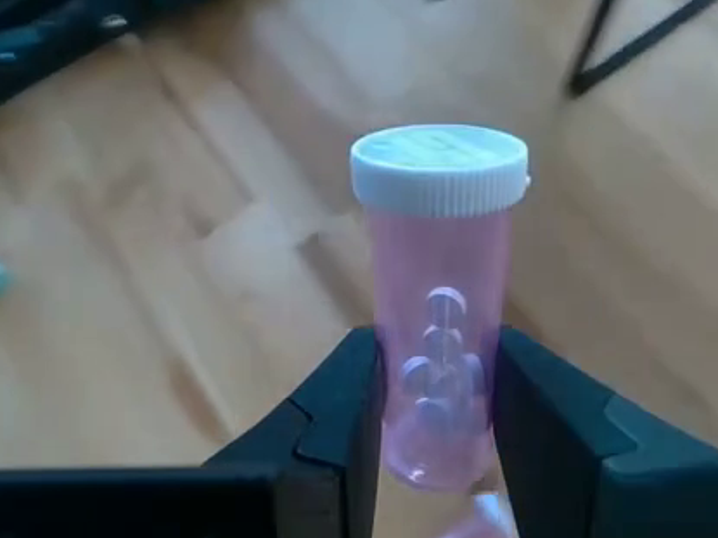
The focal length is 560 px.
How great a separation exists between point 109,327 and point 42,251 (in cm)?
7.2

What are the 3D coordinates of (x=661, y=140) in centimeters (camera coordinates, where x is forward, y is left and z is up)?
(33.6, -18.8, 7.9)

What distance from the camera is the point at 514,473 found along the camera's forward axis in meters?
0.09

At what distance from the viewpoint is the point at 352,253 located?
0.34 metres

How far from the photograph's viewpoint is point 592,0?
0.37 meters

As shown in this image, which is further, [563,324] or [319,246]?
[319,246]

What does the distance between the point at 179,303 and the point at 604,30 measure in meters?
0.33

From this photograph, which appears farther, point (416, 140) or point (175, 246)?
point (175, 246)

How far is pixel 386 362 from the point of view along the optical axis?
0.322ft

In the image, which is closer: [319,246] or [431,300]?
[431,300]

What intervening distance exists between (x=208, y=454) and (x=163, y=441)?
1.05 inches

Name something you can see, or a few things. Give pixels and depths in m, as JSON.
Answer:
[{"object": "pink bottle", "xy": [435, 308], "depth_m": 0.090}]

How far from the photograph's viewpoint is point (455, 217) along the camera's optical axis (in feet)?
0.27

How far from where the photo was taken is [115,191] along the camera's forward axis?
36.8cm

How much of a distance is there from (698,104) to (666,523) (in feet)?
1.21

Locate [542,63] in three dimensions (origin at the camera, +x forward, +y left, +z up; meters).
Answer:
(0.364, -0.122, 0.137)

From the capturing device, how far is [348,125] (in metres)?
0.36

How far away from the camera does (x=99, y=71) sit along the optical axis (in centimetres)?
39.8
